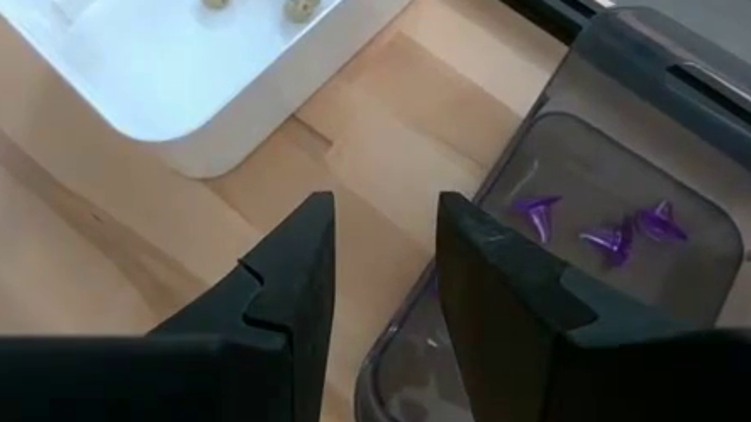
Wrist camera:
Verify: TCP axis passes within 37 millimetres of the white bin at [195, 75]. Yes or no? no
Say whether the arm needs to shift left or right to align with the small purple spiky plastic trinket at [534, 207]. right
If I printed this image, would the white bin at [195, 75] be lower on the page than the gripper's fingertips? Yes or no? no
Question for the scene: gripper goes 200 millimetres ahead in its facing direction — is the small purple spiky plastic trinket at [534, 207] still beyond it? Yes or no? no
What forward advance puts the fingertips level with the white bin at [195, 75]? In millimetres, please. 180
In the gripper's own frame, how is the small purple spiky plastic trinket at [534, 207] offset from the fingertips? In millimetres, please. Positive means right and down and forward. [81, 73, 141]
